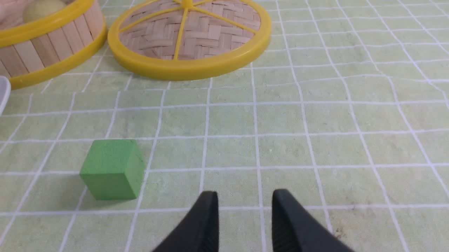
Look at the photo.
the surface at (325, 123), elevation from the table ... 0.0 centimeters
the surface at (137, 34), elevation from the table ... 2.3 centimeters
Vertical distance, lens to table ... 21.5 centimeters
